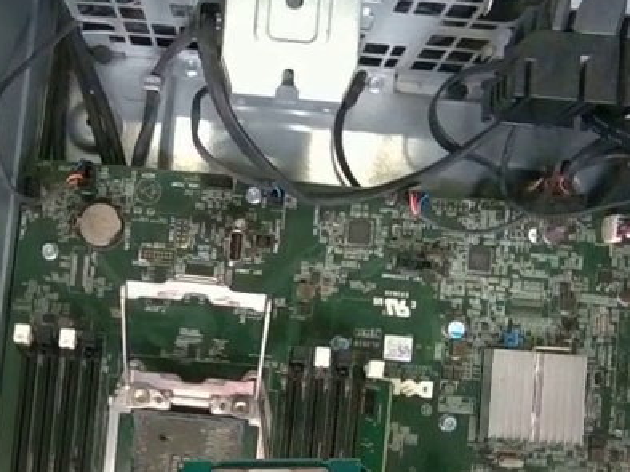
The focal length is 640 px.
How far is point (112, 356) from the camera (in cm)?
30.0
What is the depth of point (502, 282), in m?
0.301
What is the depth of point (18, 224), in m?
0.305
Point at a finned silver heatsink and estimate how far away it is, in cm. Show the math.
Pixel: (533, 389)
Edge pixels: (484, 394), (584, 399)
Apparent span = √((584 - 484)² + (399 - 394)²) = 100 px
True span ≈ 4.7 cm
Distance from the camera = focal length · true span / apparent span = 640 · 4.7 / 100 = 30.1 cm
